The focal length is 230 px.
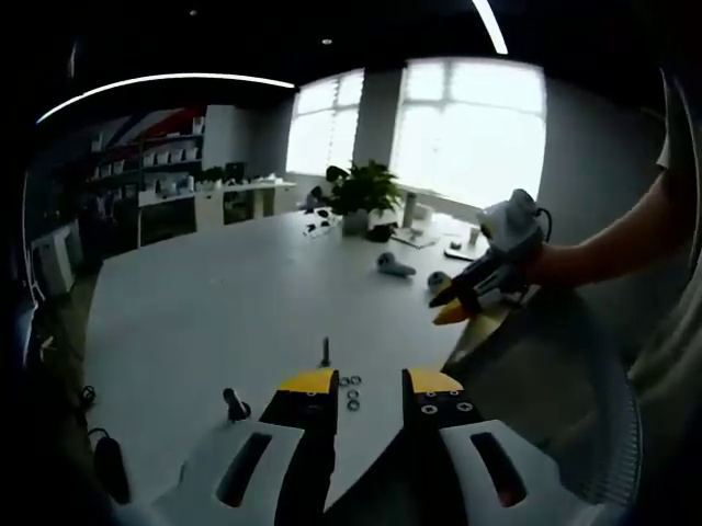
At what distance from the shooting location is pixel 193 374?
285mm

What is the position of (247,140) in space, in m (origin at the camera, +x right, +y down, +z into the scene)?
(-2.907, -3.073, 4.484)

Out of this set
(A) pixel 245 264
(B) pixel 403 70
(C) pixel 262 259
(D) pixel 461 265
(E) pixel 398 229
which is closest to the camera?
(A) pixel 245 264

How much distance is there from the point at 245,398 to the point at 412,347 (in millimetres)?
326

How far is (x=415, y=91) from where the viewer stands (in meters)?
2.23

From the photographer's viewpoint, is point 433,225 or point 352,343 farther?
point 433,225

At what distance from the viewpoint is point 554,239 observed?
179.6 cm

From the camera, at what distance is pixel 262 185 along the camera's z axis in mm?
2959

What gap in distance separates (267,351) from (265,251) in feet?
1.65

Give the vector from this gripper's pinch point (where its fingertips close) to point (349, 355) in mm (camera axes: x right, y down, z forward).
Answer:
(-30, 111, 282)

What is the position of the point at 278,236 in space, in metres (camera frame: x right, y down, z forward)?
(-0.393, -0.138, 0.967)

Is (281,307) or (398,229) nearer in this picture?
(281,307)

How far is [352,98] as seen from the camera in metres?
2.79

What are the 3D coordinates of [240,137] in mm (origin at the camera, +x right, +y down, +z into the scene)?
(-3027, -3111, 4326)

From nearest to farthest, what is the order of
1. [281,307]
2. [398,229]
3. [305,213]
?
[281,307] < [398,229] < [305,213]

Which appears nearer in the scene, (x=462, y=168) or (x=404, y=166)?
(x=462, y=168)

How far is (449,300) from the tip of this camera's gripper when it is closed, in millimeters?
228

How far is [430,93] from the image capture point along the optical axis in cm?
213.3

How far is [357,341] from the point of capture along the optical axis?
44.4 centimetres

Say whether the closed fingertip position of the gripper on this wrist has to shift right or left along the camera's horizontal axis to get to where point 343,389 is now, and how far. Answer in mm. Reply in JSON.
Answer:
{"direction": "left", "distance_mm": 35}

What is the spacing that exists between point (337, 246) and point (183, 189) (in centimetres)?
281.8

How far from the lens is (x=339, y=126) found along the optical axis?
3.08 m

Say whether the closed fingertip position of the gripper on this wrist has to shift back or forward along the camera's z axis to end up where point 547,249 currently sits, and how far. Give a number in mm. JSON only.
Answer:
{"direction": "forward", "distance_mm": 108}

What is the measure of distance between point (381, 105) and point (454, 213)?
1675mm

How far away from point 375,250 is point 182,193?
2.78 metres

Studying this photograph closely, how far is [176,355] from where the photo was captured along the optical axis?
0.30 meters

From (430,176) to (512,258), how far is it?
256.5cm
